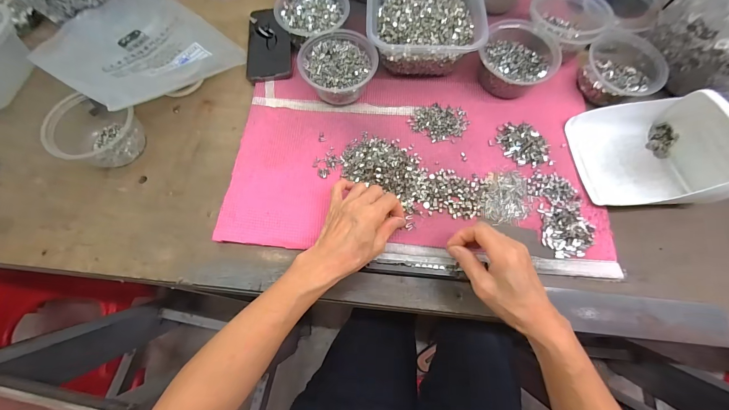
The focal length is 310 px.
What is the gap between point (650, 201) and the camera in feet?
1.357

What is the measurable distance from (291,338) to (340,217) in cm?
78.6

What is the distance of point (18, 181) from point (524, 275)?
685 millimetres

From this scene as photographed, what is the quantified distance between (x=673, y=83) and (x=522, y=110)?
0.755ft

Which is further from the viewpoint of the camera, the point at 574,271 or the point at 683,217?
the point at 683,217

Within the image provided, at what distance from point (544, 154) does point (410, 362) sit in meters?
0.425

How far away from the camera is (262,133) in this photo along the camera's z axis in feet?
1.541

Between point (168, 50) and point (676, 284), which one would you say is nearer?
point (676, 284)

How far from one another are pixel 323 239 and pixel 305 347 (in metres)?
0.789

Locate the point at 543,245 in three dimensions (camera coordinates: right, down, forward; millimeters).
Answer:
(234, 53, 404)

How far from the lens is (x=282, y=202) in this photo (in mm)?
429

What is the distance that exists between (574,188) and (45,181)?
2.502 ft

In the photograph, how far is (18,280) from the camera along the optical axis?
2.229 feet

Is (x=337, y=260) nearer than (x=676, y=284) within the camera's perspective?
Yes

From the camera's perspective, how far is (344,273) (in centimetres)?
33.5

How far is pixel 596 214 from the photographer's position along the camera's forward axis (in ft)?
1.371

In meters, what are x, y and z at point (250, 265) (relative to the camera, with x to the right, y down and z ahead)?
(-0.151, 0.081, 0.408)

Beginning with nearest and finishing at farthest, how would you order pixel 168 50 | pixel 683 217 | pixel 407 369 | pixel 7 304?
pixel 683 217, pixel 168 50, pixel 407 369, pixel 7 304

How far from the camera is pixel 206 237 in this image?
42.2 centimetres

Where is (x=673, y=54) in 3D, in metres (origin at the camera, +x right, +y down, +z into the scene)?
(0.448, -0.219, 0.448)

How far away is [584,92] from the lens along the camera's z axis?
0.488m

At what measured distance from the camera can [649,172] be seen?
1.452 feet

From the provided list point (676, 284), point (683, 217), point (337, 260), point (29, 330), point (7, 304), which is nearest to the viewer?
point (337, 260)
